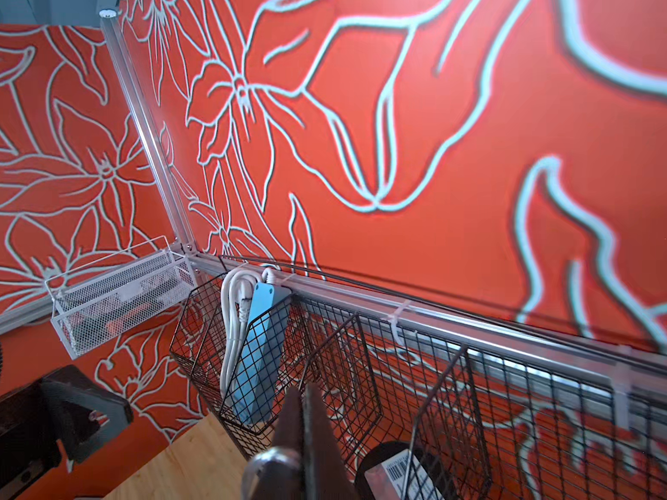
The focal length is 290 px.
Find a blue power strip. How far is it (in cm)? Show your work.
Pixel: (257, 372)
Endpoints: (242, 351), (280, 358)
Size in the image = sqrt((280 - 242)^2 + (358 - 351)^2) = 39 px
Real size: about 5.0 cm
Distance from the camera = focal length * real size / size in the image = 290 * 5.0 / 39 = 37.2 cm
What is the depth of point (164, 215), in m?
0.76
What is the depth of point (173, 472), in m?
0.66
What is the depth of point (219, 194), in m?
0.56
